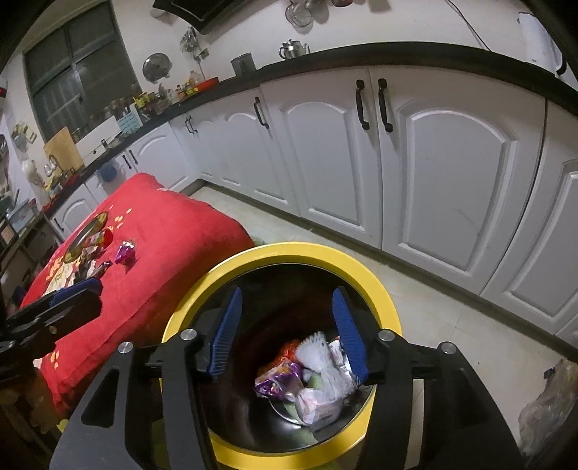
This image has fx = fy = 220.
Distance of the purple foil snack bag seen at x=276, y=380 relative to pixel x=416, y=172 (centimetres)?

~52.4 centimeters

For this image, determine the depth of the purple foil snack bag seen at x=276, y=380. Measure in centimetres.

~31.1 centimeters

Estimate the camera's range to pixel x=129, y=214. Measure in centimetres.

~39.5 centimeters

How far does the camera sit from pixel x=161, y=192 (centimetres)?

~42.1 centimeters

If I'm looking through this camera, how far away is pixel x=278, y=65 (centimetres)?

~47.5 centimeters

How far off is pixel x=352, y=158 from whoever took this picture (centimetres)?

~57.1 centimeters

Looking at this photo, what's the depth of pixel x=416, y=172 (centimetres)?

~44.8 centimeters

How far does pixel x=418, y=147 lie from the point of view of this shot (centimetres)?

~40.1 centimeters

